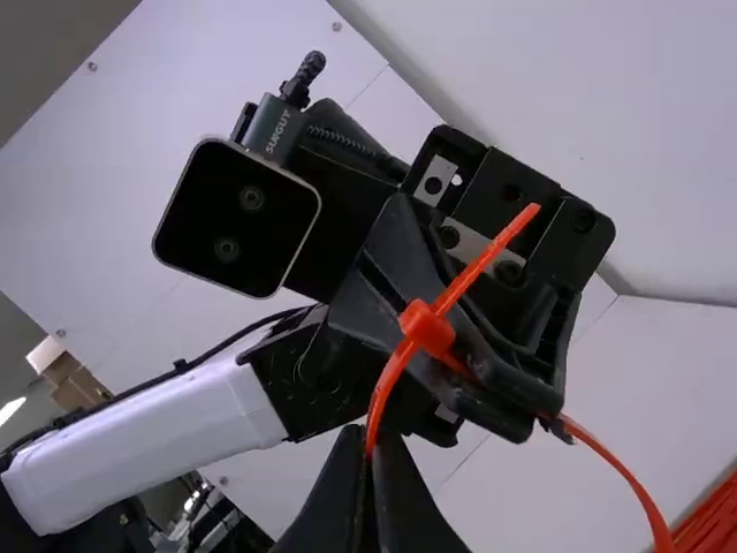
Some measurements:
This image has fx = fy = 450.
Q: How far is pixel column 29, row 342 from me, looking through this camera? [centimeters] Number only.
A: 305
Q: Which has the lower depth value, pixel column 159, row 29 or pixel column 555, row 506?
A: pixel column 555, row 506
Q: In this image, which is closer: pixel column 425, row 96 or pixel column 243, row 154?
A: pixel column 243, row 154
